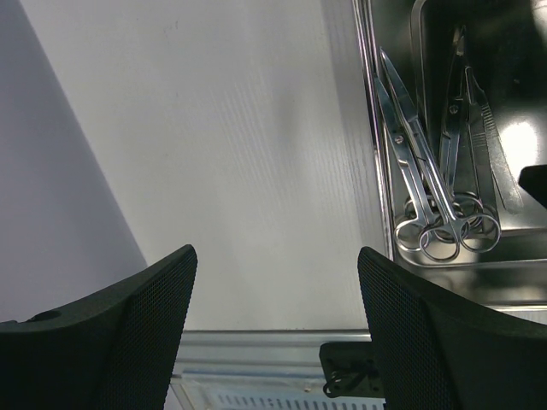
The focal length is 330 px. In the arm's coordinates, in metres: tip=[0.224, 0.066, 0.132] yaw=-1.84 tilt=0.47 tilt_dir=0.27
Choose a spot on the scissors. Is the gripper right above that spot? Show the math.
Scissors: pixel (453, 225)
Spot straight below the gripper: (319, 164)
Error right in the picture ≈ 0.102 m
Error up in the picture ≈ -0.034 m
Picture right, in the arm's axes = (cos(yaw), sin(yaw)) = (cos(-1.84), sin(-1.84)) = (-0.266, -0.964)
Picture up, in the arm's axes = (-sin(yaw), cos(yaw)) = (0.964, -0.266)
Move = error right × picture right + error up × picture up = 0.102 × (-0.266, -0.964) + (-0.034) × (0.964, -0.266) = (-0.060, -0.089) m
Goal = tip + move = (0.224, 0.066) + (-0.060, -0.089) = (0.164, -0.023) m
Length of the move = √((-0.060)² + (-0.089)²) = 0.107 m
Lined up (within 0.02 m)? 0.107 ≥ 0.02, so no
